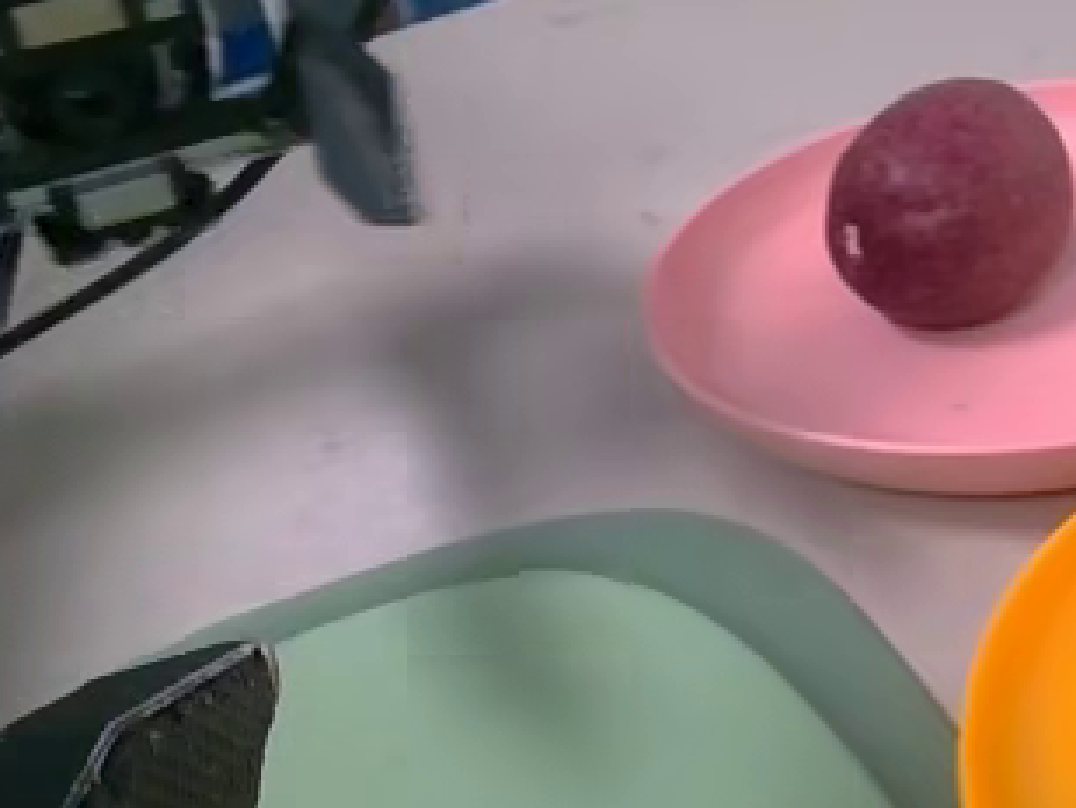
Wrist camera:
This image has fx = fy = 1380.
viewer distance to the fruit at (952, 196): 0.329 meters
estimated width of the fruit at (952, 196): 0.058 meters
